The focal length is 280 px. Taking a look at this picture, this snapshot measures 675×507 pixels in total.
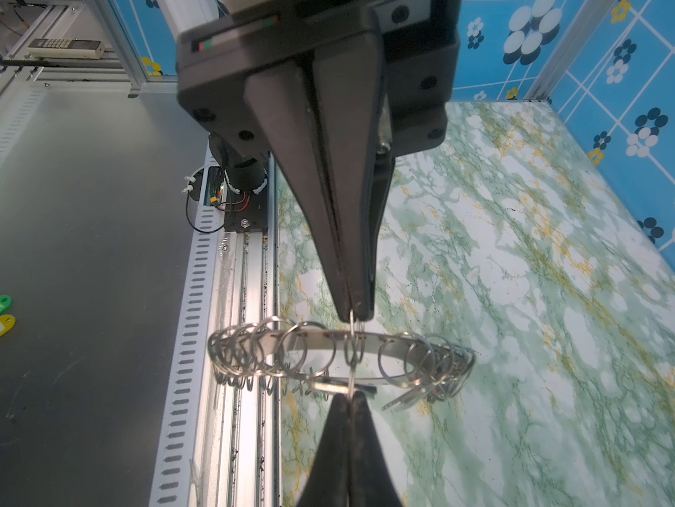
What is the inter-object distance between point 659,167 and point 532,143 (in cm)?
22.4

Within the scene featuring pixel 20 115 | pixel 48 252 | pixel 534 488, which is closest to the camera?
pixel 534 488

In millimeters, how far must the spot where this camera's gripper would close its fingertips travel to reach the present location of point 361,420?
20

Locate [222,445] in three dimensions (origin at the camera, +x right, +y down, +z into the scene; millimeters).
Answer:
(-134, 209, 341)

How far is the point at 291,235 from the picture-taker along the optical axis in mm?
481

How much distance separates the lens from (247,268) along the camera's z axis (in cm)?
44.7

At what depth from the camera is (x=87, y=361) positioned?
1.212 ft

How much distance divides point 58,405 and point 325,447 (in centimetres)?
44.2

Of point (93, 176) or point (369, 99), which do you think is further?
point (93, 176)

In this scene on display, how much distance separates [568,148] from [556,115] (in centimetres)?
11.7

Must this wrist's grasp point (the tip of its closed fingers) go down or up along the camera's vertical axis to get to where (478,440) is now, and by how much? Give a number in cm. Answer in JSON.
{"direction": "down", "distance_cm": 17.2}

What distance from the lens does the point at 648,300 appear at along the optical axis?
1.528 feet

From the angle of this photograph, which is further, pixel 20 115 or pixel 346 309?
pixel 20 115

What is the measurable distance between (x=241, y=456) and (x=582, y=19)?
3.397ft

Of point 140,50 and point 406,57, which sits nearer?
point 406,57

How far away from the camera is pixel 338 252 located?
97 millimetres

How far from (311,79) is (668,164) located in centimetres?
77.7

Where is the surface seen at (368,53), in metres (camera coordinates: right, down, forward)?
(0.010, -0.058, 0.086)

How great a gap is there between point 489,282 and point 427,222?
13.8cm

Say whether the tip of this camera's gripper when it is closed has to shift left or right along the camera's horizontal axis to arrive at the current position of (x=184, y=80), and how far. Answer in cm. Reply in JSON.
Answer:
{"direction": "left", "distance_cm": 5.7}

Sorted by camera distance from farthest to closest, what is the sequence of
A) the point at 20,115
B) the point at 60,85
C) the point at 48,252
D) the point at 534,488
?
the point at 60,85, the point at 20,115, the point at 48,252, the point at 534,488

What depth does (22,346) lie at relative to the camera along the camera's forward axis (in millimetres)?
372

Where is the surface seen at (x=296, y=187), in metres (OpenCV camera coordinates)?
(-0.013, -0.021, 0.096)

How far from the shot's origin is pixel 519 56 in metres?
0.70

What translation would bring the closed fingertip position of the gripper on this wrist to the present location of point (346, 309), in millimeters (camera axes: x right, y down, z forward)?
(2, -29, 6)

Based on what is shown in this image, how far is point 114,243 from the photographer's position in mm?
449

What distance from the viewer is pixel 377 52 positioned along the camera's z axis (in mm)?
86
